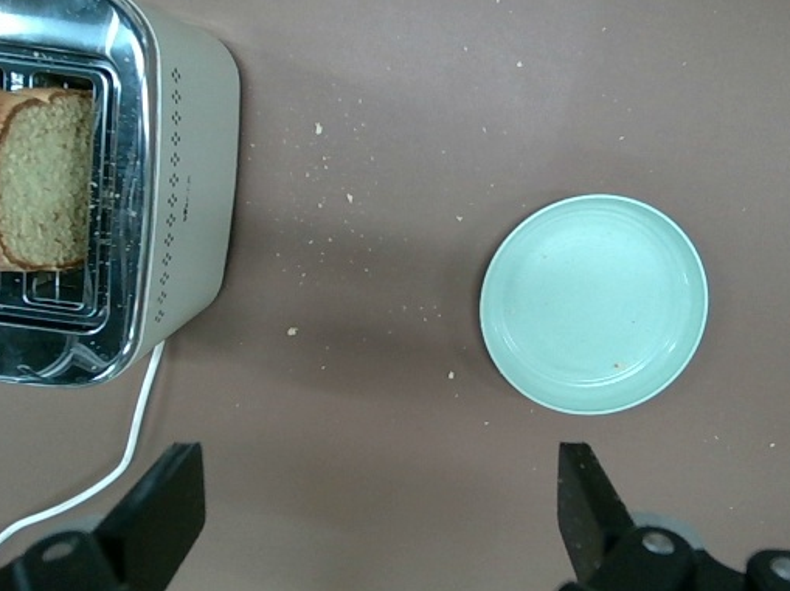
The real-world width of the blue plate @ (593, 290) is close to 20 centimeters.
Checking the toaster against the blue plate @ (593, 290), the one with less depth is the toaster.
